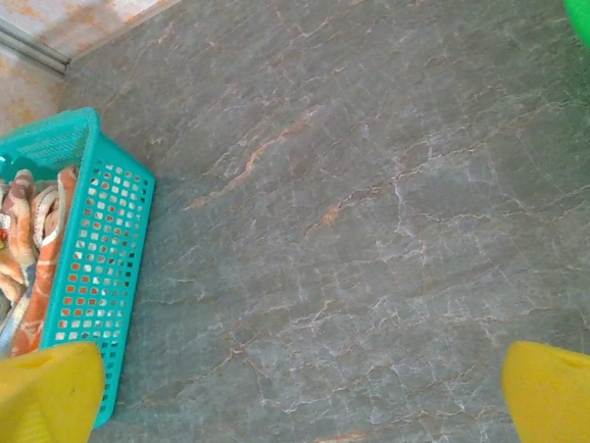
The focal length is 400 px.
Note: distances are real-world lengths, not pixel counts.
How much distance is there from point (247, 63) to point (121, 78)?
10.13 inches

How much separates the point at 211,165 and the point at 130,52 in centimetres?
29.9

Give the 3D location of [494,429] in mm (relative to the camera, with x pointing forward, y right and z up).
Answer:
(242, 122, -127)

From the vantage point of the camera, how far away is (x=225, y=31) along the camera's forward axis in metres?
0.481

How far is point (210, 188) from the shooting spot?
0.429 m

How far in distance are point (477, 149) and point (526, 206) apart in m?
0.054

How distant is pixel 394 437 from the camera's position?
0.273 metres

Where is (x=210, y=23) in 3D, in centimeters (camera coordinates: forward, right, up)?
(50.1, -10.7, 25.2)

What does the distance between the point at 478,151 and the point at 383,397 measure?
188mm

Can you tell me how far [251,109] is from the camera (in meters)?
0.422

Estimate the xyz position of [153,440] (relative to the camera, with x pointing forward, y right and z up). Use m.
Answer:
(0.393, -0.138, -0.213)

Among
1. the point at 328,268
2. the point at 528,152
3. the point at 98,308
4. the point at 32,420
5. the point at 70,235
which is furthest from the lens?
the point at 98,308

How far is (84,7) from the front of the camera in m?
0.631

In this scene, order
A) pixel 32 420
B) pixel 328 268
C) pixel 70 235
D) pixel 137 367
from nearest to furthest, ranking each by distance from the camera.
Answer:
pixel 32 420 → pixel 328 268 → pixel 70 235 → pixel 137 367

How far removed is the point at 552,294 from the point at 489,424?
0.089 meters

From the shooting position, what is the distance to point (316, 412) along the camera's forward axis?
30.7 centimetres

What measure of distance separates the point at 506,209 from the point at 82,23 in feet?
2.369

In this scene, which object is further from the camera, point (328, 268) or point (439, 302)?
point (328, 268)

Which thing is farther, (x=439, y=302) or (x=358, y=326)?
(x=358, y=326)

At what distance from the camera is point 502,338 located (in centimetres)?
25.0

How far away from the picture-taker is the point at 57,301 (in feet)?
1.152

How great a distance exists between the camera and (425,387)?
0.269 m

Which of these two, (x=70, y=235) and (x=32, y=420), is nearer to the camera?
(x=32, y=420)
